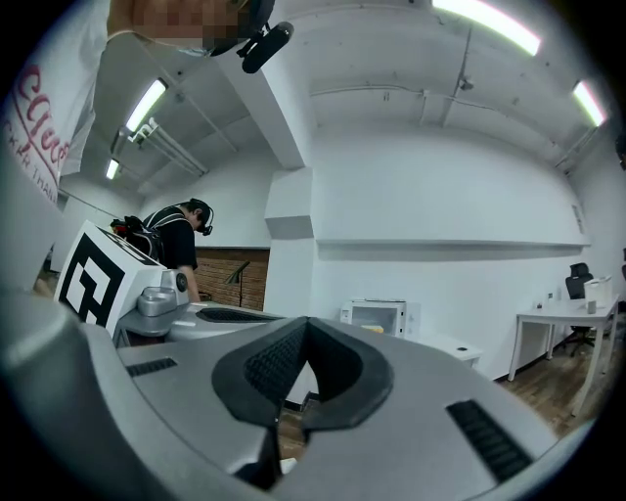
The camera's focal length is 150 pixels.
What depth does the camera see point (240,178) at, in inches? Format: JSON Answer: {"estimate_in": 70.1}
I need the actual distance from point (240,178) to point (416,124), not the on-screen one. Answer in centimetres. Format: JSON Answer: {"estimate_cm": 239.2}
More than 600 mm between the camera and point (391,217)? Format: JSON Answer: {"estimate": true}
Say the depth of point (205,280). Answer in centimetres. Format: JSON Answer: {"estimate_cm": 166.2}
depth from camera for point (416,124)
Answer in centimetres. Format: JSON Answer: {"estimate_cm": 128.6}
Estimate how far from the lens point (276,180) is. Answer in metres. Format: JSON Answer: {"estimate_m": 1.301}
